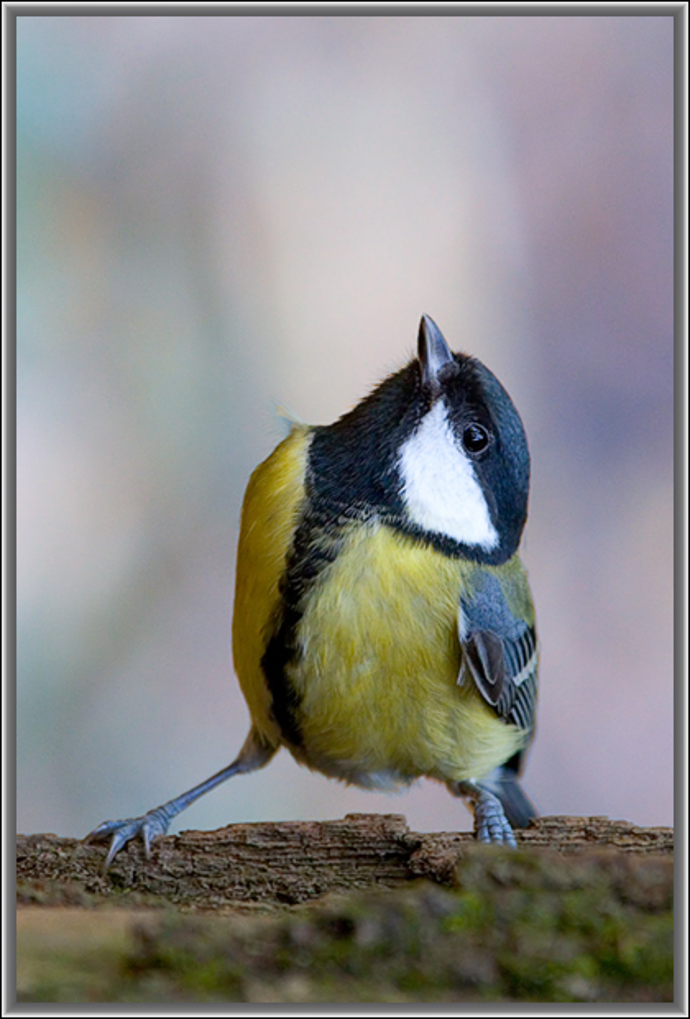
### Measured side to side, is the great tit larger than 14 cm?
No.

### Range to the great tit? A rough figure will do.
Approx. 36 cm.

